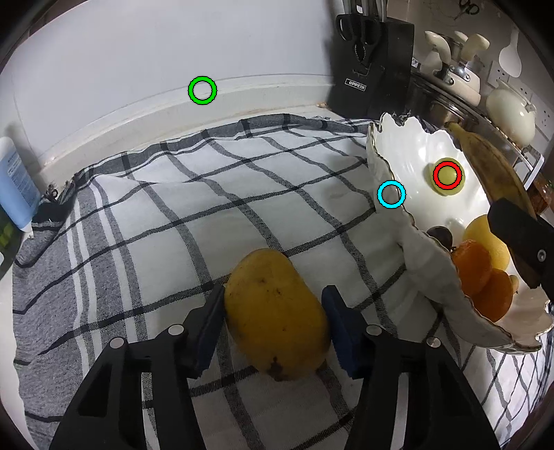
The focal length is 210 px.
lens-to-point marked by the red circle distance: 18 cm
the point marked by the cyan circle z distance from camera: 11 cm
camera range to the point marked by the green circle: 24 cm
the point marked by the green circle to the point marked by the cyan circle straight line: 28 cm
